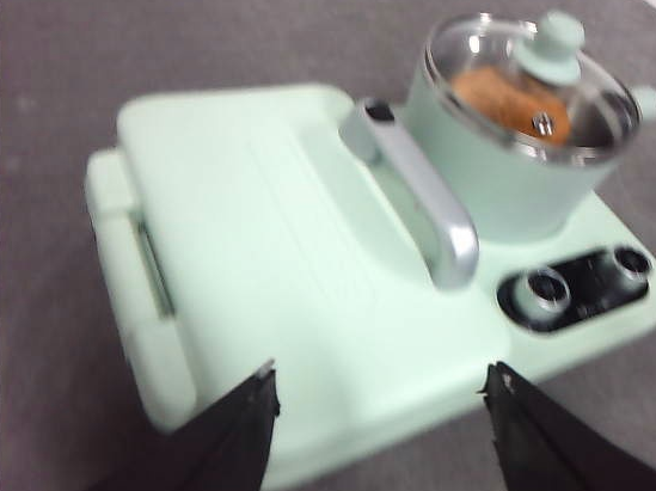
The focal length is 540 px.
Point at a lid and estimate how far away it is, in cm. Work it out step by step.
Location: (520, 80)
Edge pixels: (459, 17), (613, 155)
Apparent span = √((613 − 459)² + (155 − 17)²) = 207 px
Real span ≈ 14.9 cm
Distance = focal length × real span / apparent span = 540 × 14.9 / 207 = 38.9 cm
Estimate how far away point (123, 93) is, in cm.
47.3
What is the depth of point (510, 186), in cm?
34.7
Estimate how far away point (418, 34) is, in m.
0.68
